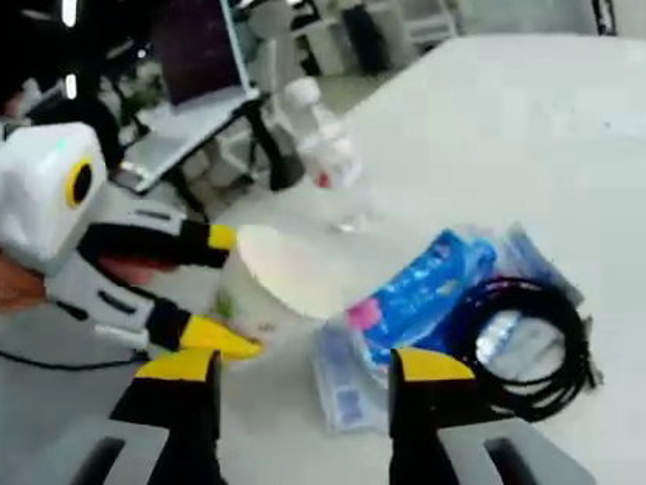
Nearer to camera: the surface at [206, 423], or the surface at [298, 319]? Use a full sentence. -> Between the surface at [298, 319] and the surface at [206, 423], the nearer to the camera turns out to be the surface at [206, 423].
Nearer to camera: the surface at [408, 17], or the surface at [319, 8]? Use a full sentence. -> Between the surface at [319, 8] and the surface at [408, 17], the nearer to the camera turns out to be the surface at [408, 17].
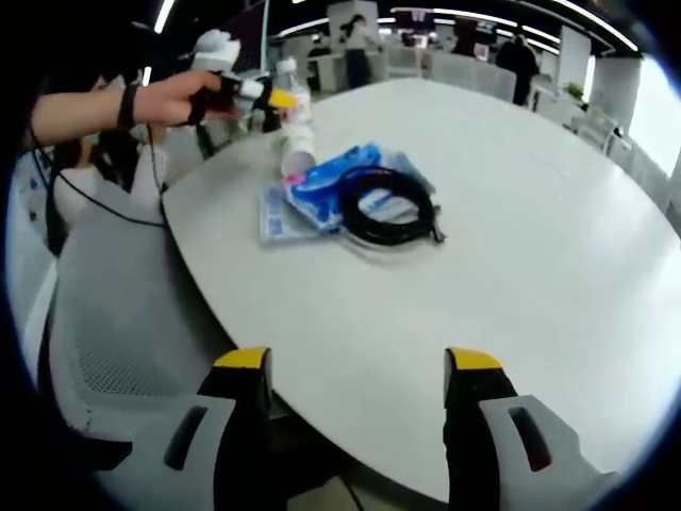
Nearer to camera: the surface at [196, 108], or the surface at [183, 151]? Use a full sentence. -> Between the surface at [183, 151] and the surface at [196, 108], the nearer to the camera turns out to be the surface at [196, 108].
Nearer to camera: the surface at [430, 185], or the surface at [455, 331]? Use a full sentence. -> Between the surface at [455, 331] and the surface at [430, 185], the nearer to the camera turns out to be the surface at [455, 331].
